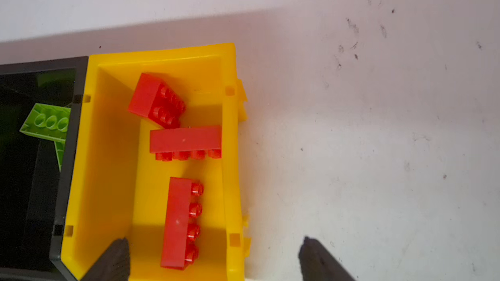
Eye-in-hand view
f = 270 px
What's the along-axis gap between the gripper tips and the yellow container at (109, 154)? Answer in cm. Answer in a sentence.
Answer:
Only counting the approach direction, the yellow container at (109, 154) is forward of the fingertip plane by 11.9 cm.
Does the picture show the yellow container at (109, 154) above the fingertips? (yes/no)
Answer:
Yes.
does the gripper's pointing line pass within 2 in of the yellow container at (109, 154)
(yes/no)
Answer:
no
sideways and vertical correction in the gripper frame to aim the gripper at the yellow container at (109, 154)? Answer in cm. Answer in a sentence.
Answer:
In the gripper frame, pointing the fingers straight at the yellow container at (109, 154) calls for a shift of 8.1 cm to the left and 4.8 cm down.
